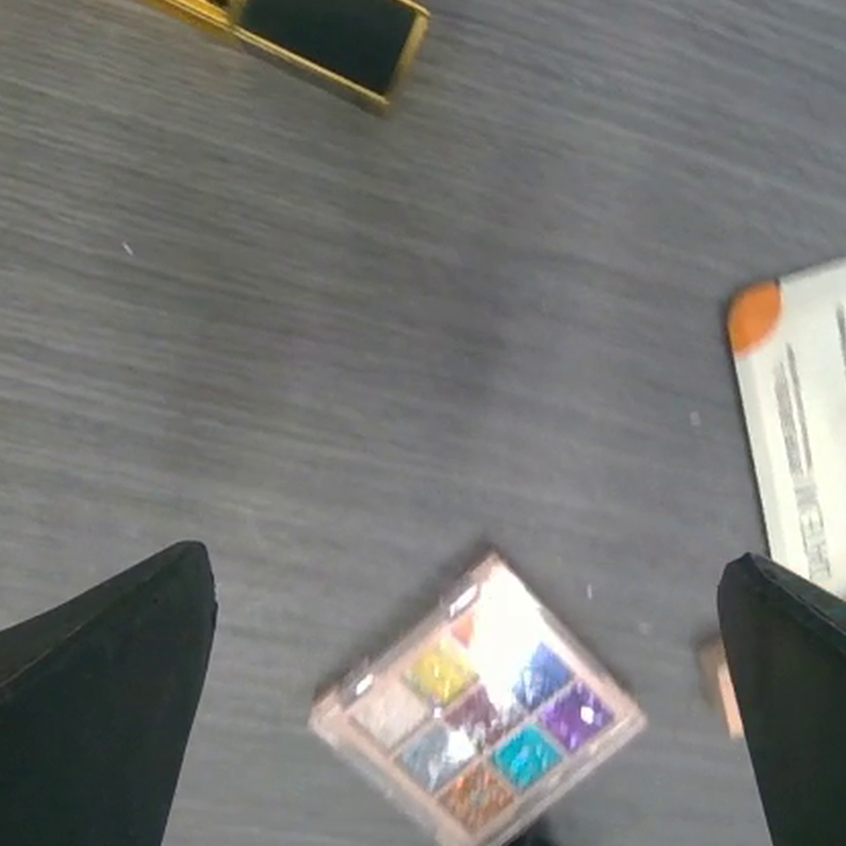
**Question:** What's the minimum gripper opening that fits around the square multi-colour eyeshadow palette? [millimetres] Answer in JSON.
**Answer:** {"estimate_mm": 70}

